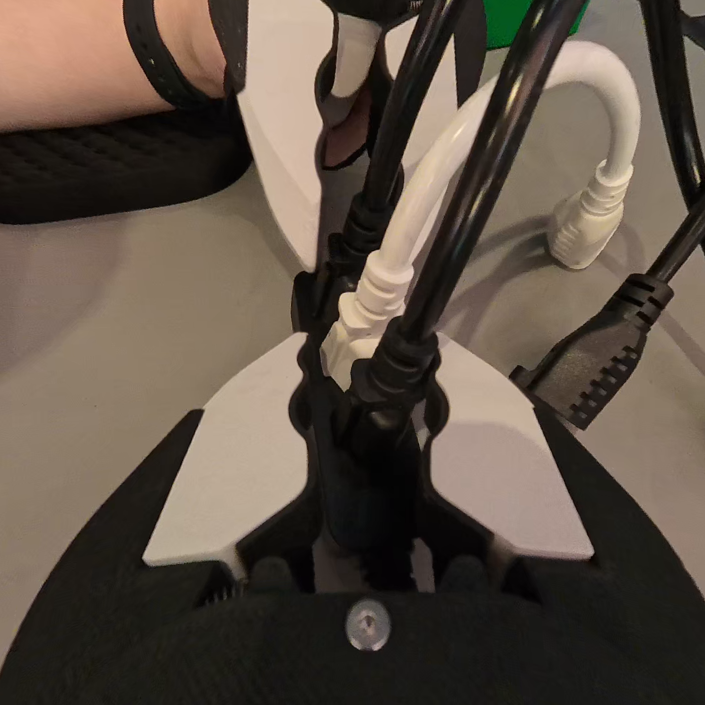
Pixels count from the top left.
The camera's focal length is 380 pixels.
The 3D distance between the spot at pixel (525, 120) and the spot at pixel (388, 360) comes to 6.0 centimetres.
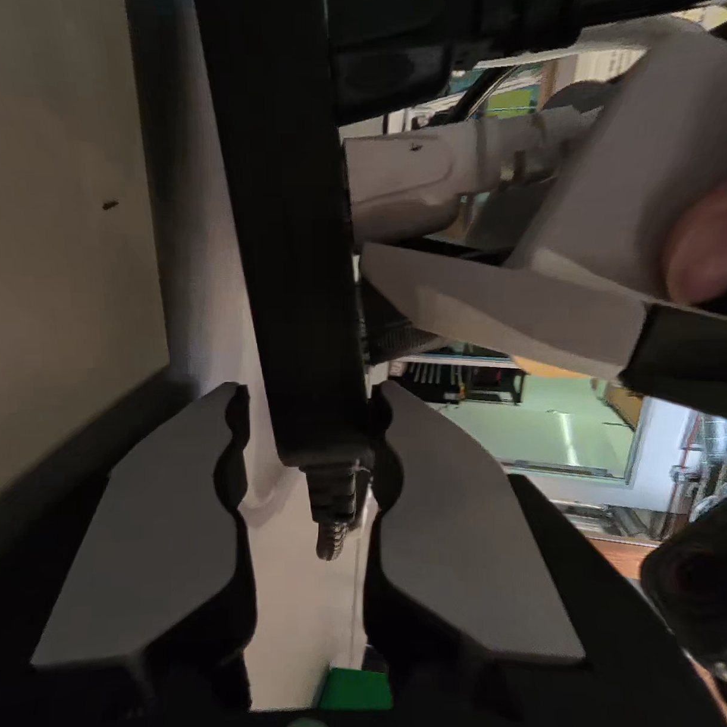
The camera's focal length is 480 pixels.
The 3D distance between the spot at pixel (564, 330) and the spot at pixel (238, 555) comes to 7.2 centimetres.
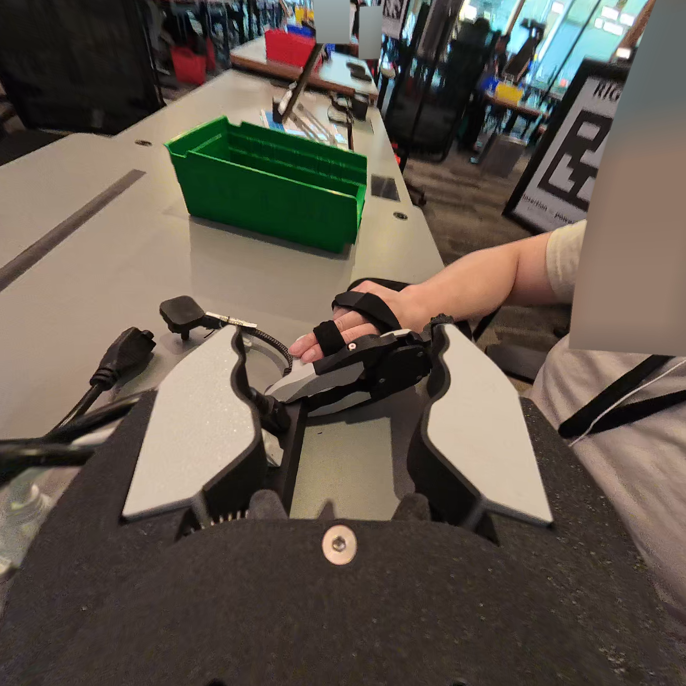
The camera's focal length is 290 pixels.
The 3D distance between the spot at pixel (68, 50) and the spot at pixel (252, 71) comes to 74.7 centimetres.
